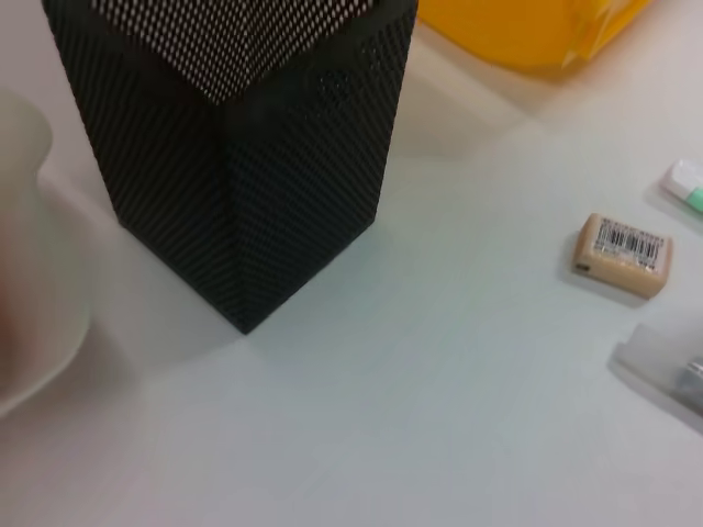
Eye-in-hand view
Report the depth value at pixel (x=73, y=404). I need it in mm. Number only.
221

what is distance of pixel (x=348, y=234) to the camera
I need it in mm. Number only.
252

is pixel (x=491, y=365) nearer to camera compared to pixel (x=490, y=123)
Yes.

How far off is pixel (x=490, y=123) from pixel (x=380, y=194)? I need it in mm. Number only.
66

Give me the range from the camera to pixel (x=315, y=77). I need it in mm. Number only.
164

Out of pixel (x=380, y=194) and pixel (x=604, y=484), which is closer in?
pixel (x=604, y=484)

